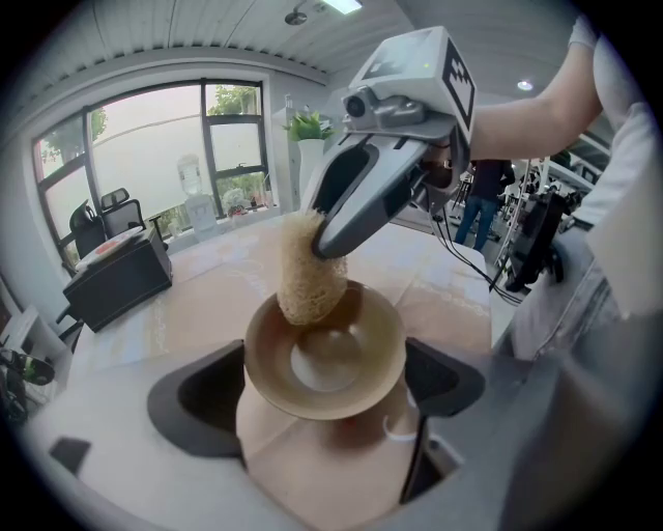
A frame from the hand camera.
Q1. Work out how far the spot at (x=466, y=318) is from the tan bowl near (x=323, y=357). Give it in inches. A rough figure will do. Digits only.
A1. 7

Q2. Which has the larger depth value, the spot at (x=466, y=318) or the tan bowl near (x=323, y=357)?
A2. spot at (x=466, y=318)

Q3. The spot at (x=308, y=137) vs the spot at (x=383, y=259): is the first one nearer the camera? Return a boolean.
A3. False

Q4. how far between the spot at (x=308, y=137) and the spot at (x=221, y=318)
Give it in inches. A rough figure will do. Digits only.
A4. 18

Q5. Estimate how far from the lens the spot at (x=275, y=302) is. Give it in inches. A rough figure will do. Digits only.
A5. 5

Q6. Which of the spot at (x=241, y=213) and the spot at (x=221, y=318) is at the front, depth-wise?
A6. spot at (x=221, y=318)

